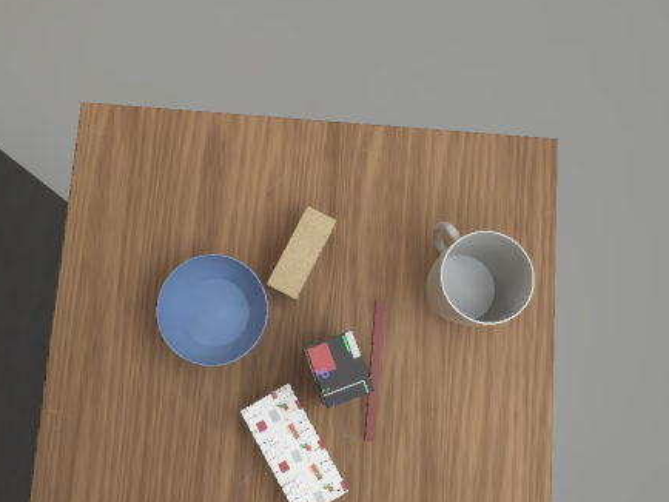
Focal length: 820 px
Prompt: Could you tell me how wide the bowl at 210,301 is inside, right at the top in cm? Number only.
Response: 12.5

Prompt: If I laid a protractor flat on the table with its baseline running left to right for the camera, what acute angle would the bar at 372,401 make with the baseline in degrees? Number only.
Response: 85

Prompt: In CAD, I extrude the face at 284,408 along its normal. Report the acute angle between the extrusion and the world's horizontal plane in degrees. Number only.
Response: 90

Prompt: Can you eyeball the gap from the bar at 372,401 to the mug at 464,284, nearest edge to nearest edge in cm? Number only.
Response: 5.2

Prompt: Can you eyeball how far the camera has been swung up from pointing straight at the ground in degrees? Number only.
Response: 9

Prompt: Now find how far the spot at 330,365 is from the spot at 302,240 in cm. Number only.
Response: 15.6

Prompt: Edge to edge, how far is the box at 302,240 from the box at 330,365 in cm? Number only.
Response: 5.4

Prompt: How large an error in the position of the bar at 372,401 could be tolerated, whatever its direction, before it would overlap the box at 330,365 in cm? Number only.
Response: 0.6

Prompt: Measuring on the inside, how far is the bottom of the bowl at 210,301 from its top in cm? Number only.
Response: 4.7

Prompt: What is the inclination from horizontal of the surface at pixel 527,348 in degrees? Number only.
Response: 0

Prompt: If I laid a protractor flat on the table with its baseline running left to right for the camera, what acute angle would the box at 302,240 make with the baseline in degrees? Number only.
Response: 63

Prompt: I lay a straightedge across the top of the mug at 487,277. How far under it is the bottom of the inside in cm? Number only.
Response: 12.6

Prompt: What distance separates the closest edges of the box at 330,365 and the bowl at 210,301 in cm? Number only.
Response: 4.9

